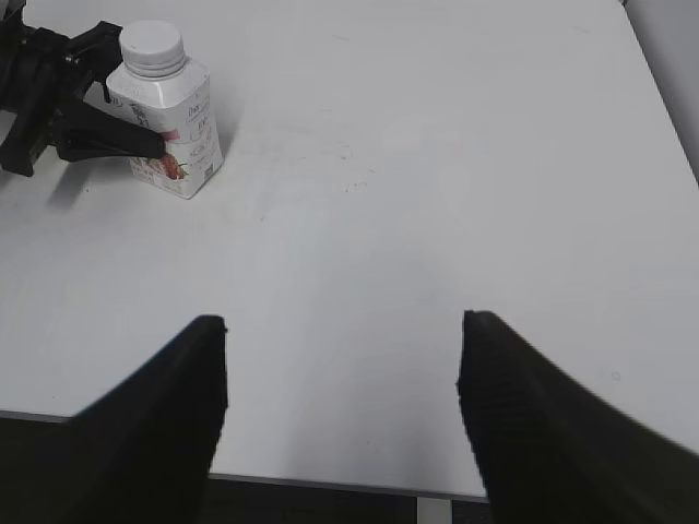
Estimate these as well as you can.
Not the length, the width: how wide is the white cap at (x=151, y=43) (mm)? Format: JSON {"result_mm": 40}
In this picture, how far from the camera is the bottle at (x=158, y=87) (mm)? Format: JSON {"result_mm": 374}
How far apart are the bottle at (x=158, y=87) and the white cap at (x=151, y=43) in real space, point to point (mm)? Format: JSON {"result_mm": 29}
